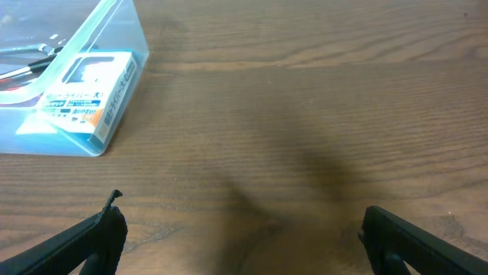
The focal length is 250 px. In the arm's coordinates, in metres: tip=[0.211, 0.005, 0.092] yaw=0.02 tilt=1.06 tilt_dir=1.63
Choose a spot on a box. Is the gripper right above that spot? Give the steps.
Box: at (85, 99)
Spot straight below the gripper: (251, 268)
Gap right in the picture ≈ -0.163 m
Gap up in the picture ≈ 0.145 m
Picture right, in the arm's axes = (cos(yaw), sin(yaw)) = (cos(0.02), sin(0.02)) = (1.000, 0.020)
Picture up, in the arm's axes = (-sin(yaw), cos(yaw)) = (-0.020, 1.000)
Move = gap right × picture right + gap up × picture up = -0.163 × (1.000, 0.020) + 0.145 × (-0.020, 1.000) = (-0.166, 0.142) m
New position = tip + move = (0.211, 0.005) + (-0.166, 0.142) = (0.045, 0.147) m
Distance to move = √((-0.166)² + 0.142²) = 0.218 m
Lined up (within 0.02 m)? 0.218 ≥ 0.02, so no
